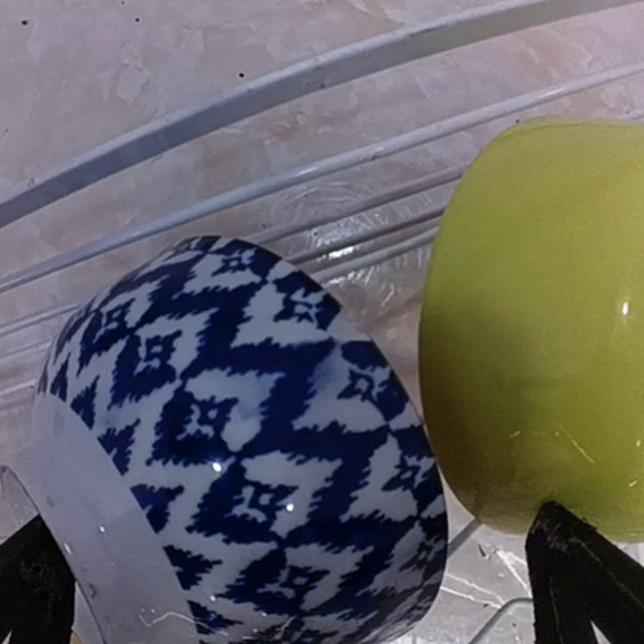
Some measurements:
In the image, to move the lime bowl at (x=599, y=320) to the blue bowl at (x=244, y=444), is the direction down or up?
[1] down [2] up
1
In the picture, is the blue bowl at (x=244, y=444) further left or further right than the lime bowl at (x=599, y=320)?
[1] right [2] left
2
